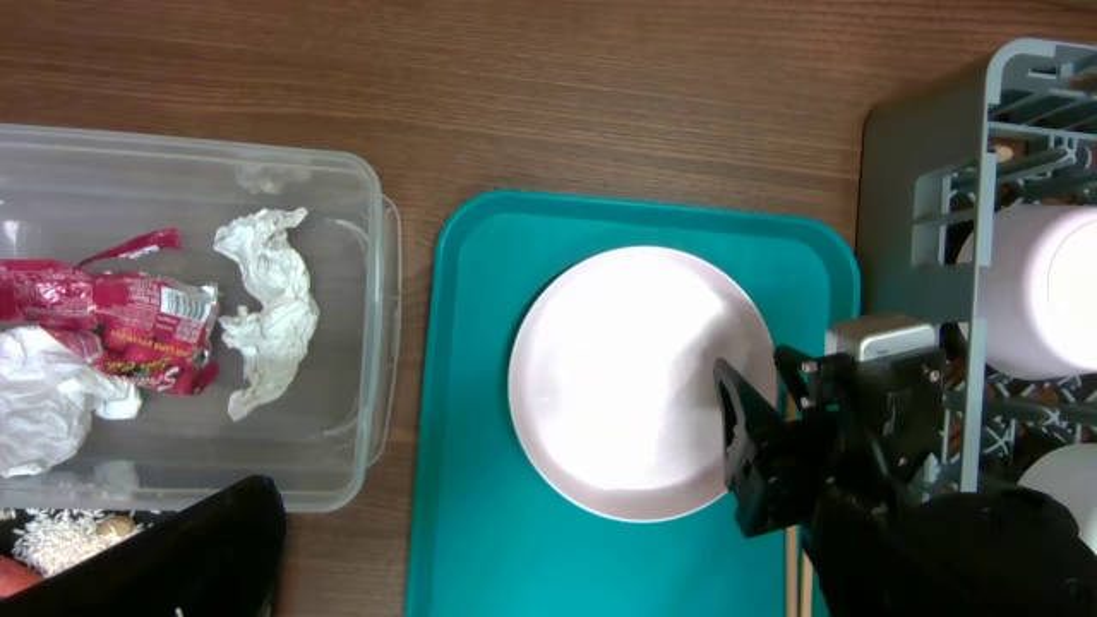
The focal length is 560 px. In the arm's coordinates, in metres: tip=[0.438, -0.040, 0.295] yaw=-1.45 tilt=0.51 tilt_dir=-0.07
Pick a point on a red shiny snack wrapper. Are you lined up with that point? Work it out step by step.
Red shiny snack wrapper: pixel (131, 319)
Spot straight below the gripper: (503, 377)
Gap right in the image ≈ -0.236 m
Gap up in the image ≈ 0.038 m
Image right, in the arm's axes = (cos(yaw), sin(yaw)) = (cos(-1.45), sin(-1.45)) = (0.121, -0.993)
Image up, in the arm's axes = (-sin(yaw), cos(yaw)) = (0.993, 0.121)
Move = gap right · image right + gap up · image up = -0.236 · (0.121, -0.993) + 0.038 · (0.993, 0.121) = (0.009, 0.239) m
New position = tip + move = (0.438, -0.040) + (0.009, 0.239) = (0.447, 0.199) m
Distance to move = √(0.009² + 0.239²) = 0.239 m
Lined up (within 0.02 m)? 0.239 ≥ 0.02, so no
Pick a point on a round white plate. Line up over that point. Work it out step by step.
Round white plate: pixel (638, 317)
Spot straight below the gripper: (503, 377)
Gap right in the image ≈ 0.095 m
Gap up in the image ≈ 0.043 m
Image right, in the arm's axes = (cos(yaw), sin(yaw)) = (cos(-1.45), sin(-1.45)) = (0.121, -0.993)
Image up, in the arm's axes = (-sin(yaw), cos(yaw)) = (0.993, 0.121)
Move = gap right · image right + gap up · image up = 0.095 · (0.121, -0.993) + 0.043 · (0.993, 0.121) = (0.054, -0.089) m
New position = tip + move = (0.438, -0.040) + (0.054, -0.089) = (0.492, -0.129) m
Distance to move = √(0.054² + (-0.089)²) = 0.104 m
Lined up before the move (within 0.02 m)? 0.104 ≥ 0.02, so no
